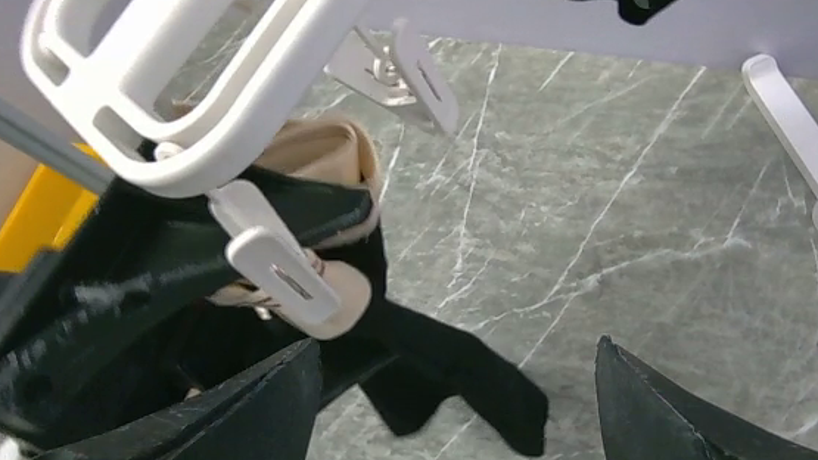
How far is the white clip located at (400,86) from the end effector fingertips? The gap is 126 millimeters.
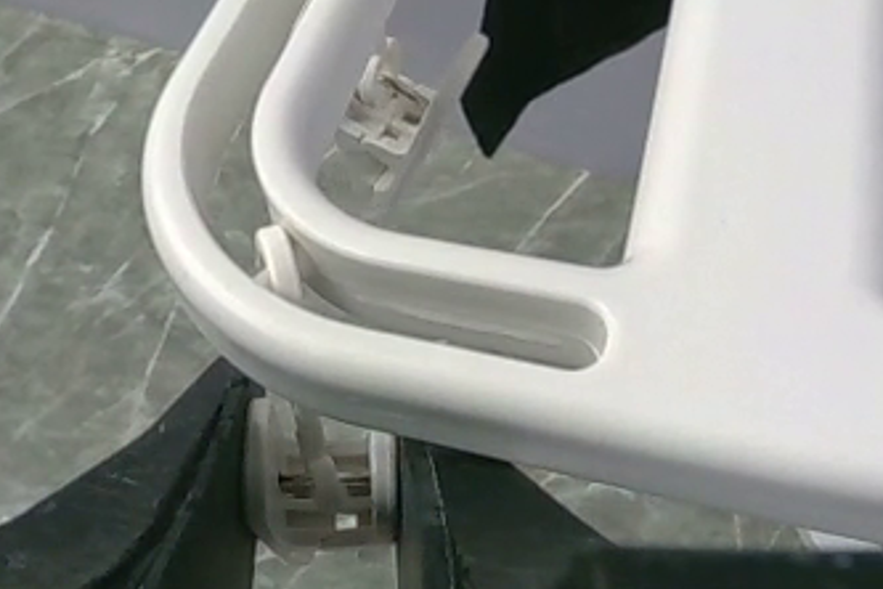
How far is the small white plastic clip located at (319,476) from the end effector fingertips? The gap is 23 millimeters.
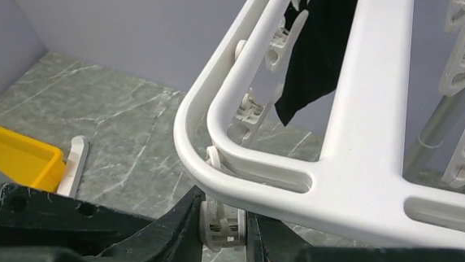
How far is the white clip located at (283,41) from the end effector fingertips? The gap is 122 millimeters.
